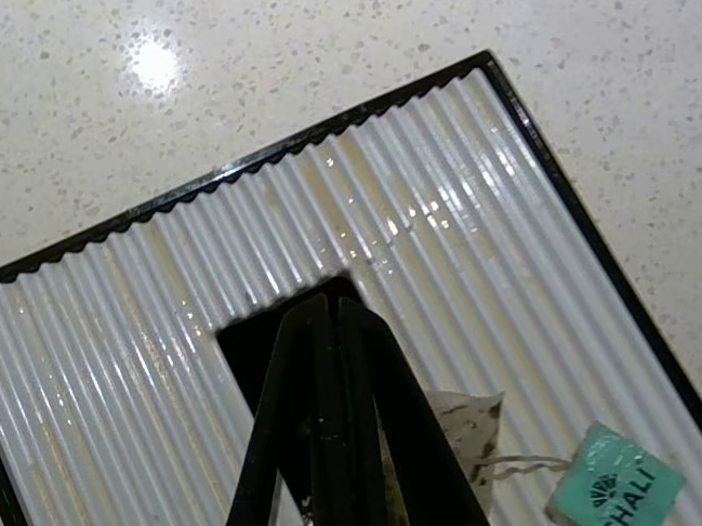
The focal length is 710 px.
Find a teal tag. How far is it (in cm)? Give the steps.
Position in the image: (617, 494)
Edges: (567, 469), (662, 523)
Size in pixels = sqrt((662 - 567)^2 + (523 - 469)^2) = 109 px
True size: about 2.0 cm
Distance = focal length * true size / size in pixels = 710 * 2.0 / 109 = 13.0 cm
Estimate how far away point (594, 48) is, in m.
0.31
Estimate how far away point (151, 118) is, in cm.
31.2
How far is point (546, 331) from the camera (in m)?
0.14
